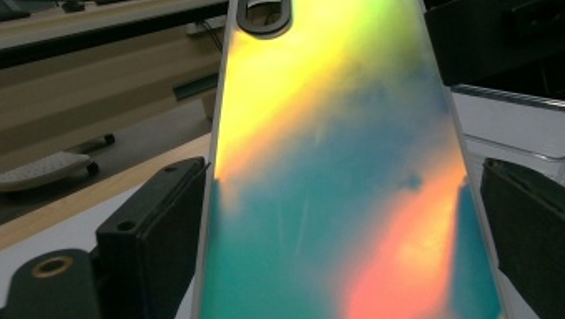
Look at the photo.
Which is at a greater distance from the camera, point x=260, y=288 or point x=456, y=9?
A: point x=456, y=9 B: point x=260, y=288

A

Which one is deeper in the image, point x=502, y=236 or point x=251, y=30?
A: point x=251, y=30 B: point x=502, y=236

A

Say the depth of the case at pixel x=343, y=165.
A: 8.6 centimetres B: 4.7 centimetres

A

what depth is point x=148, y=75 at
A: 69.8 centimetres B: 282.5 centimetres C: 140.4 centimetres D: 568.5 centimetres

C

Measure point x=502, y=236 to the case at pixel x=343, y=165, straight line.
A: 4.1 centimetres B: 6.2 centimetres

A

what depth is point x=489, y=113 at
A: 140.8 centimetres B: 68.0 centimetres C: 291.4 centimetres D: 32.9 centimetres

D

